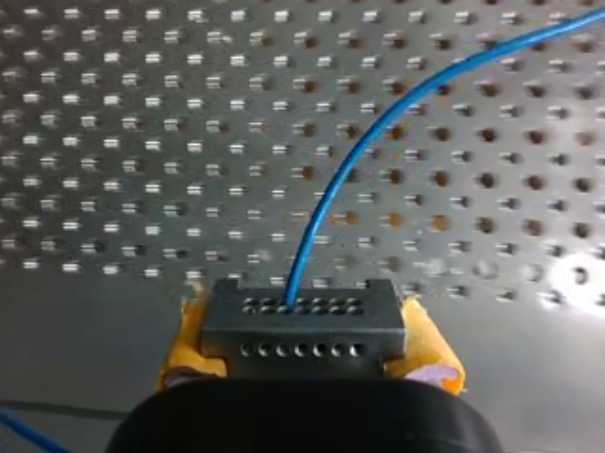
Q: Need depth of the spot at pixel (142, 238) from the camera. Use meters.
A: It's about 0.27m away.
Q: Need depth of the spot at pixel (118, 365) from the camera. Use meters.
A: It's about 0.27m away.
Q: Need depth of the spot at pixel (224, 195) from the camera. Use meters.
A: It's about 0.26m away.
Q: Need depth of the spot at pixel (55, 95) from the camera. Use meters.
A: It's about 0.27m away.
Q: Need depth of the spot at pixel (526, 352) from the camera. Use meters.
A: It's about 0.25m away.
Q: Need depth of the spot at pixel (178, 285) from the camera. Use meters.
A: It's about 0.27m away.
